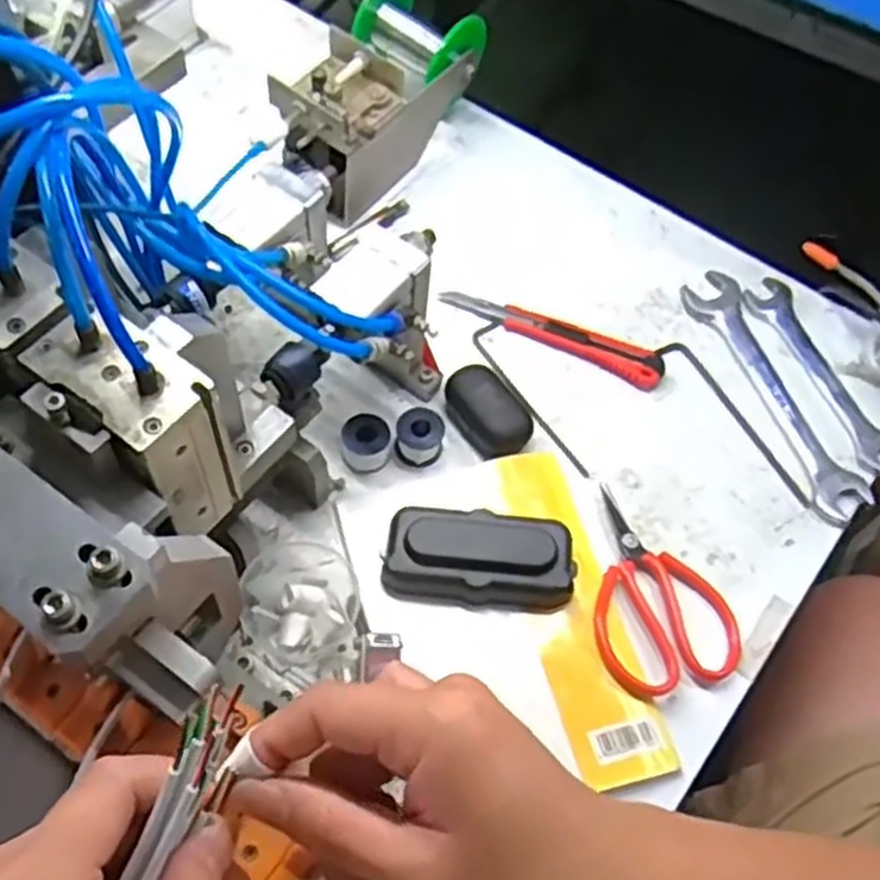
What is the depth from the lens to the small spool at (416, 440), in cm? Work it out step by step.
Edges: (419, 406), (419, 468)
True span parallel to the image plane ≈ 3.8 cm
Span in the image = 468 − 406 = 62 px
Focal length ≈ 890 px
Depth = focal length × true span / span in the image = 890 × 3.8 / 62 = 54.5 cm
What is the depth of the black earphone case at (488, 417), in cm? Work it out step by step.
Edges: (451, 374), (520, 452)
True span parallel to the image plane ≈ 6.6 cm
Span in the image = √((520 − 451)² + (452 − 374)²) = 104 px
Depth = focal length × true span / span in the image = 890 × 6.6 / 104 = 56.5 cm
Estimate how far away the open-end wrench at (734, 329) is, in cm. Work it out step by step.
Edges: (706, 274), (860, 508)
True span parallel to the image plane ≈ 18.5 cm
Span in the image = √((860 − 706)² + (508 − 274)²) = 280 px
Depth = focal length × true span / span in the image = 890 × 18.5 / 280 = 58.8 cm
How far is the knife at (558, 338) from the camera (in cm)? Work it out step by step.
Edges: (441, 300), (664, 375)
True span parallel to the image plane ≈ 15.9 cm
Span in the image = √((664 − 441)² + (375 − 300)²) = 235 px
Depth = focal length × true span / span in the image = 890 × 15.9 / 235 = 60.2 cm
